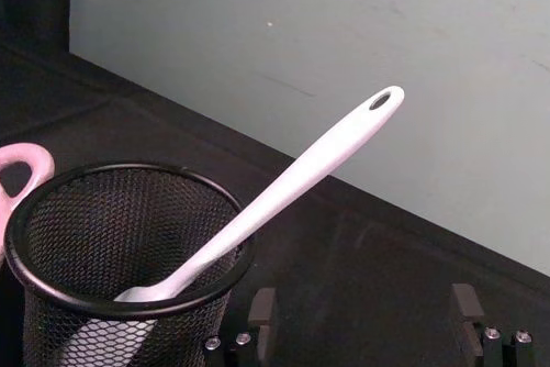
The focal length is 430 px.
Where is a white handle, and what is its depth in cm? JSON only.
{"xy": [352, 131], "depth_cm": 17.5}
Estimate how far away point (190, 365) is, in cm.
17.2
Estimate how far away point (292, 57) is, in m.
0.737
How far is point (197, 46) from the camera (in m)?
0.786
